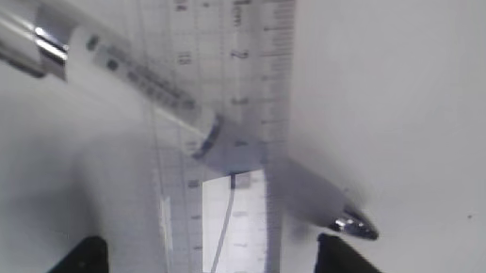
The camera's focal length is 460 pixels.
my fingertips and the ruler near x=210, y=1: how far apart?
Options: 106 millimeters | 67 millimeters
67 millimeters
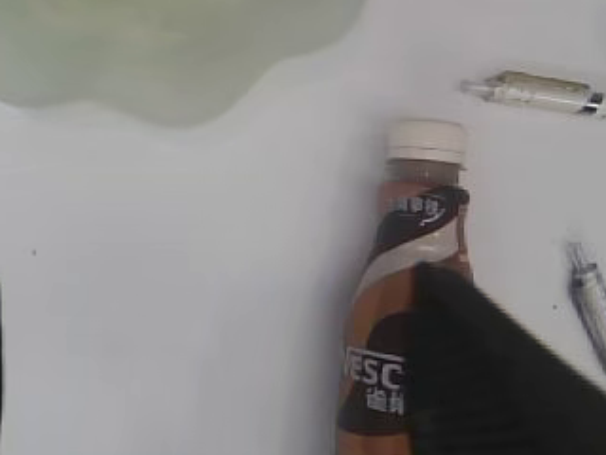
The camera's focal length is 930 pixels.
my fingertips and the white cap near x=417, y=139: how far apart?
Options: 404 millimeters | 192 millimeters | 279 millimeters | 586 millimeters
279 millimeters
